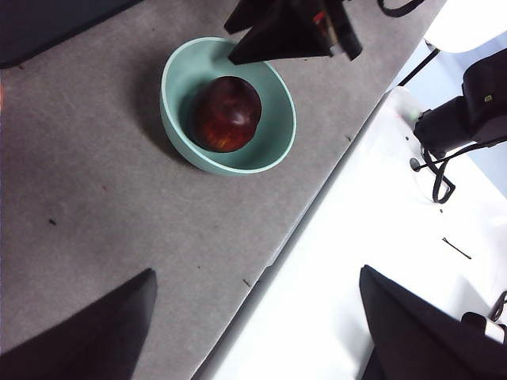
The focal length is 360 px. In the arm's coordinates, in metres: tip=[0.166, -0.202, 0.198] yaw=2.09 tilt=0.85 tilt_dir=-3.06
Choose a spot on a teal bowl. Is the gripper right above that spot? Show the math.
Teal bowl: pixel (200, 61)
Spot straight below the gripper: (158, 311)
Offset right in the image ≈ 0.006 m
Offset up in the image ≈ 0.205 m
Image right, in the arm's axes = (cos(yaw), sin(yaw)) = (cos(2.09), sin(2.09)) = (-0.496, 0.868)
Image up, in the arm's axes = (-sin(yaw), cos(yaw)) = (-0.868, -0.496)
Move = offset right × image right + offset up × image up = 0.006 × (-0.496, 0.868) + 0.205 × (-0.868, -0.496) = (-0.181, -0.096) m
Target = tip + move = (0.166, -0.202) + (-0.181, -0.096) = (-0.015, -0.298) m
Length of the move = √((-0.181)² + (-0.096)²) = 0.205 m
Lined up (within 0.02 m)? 0.205 ≥ 0.02, so no
